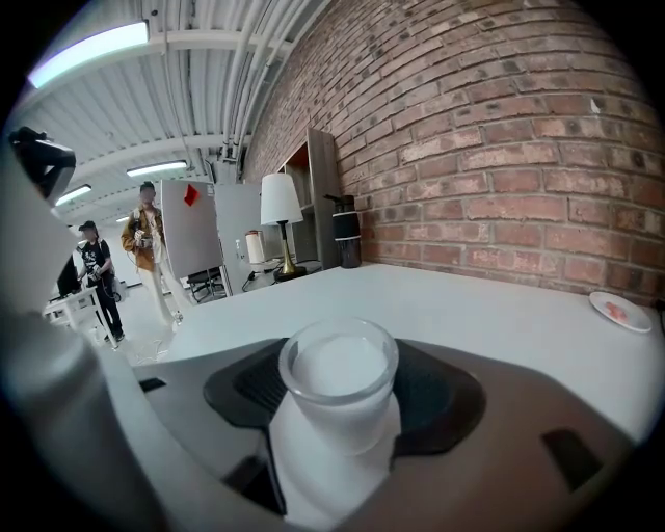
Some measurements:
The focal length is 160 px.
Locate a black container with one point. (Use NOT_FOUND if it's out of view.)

[345, 234]

